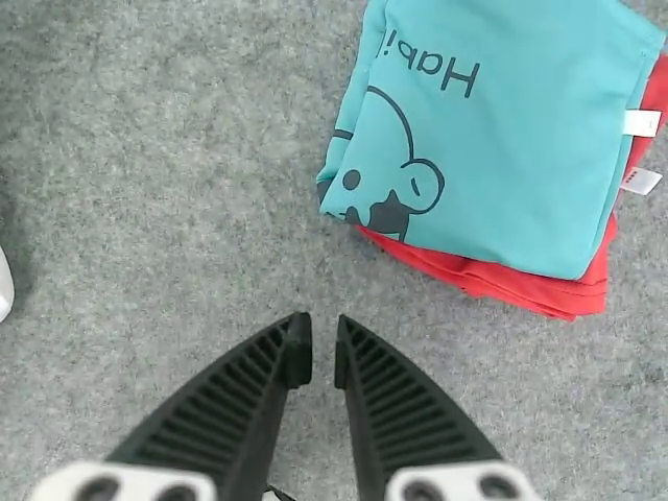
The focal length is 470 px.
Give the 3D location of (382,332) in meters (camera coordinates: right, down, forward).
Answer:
(0.023, 0.049, 0.285)

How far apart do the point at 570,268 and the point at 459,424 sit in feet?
0.604

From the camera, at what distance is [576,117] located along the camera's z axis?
24.3 centimetres

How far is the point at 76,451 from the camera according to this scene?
0.268 m

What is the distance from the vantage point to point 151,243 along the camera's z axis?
0.887ft

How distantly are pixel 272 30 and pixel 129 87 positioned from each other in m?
0.087

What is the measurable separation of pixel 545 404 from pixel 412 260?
0.426 feet

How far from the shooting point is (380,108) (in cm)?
25.2

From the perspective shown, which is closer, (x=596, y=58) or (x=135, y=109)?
(x=596, y=58)

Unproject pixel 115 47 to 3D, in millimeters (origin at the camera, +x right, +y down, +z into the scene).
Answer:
(-129, -115, 266)

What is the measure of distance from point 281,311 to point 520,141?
163 mm

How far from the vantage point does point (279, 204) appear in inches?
10.93

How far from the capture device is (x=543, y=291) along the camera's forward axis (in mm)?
261

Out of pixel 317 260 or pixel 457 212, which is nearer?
pixel 457 212

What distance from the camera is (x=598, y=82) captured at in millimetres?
241

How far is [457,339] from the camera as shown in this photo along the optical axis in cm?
29.1

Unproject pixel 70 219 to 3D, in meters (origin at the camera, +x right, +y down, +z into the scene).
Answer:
(-0.154, -0.018, 0.265)

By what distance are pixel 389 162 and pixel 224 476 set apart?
19.4 centimetres

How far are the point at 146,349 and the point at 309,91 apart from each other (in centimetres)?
17.7

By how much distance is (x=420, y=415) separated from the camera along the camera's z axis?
93 mm
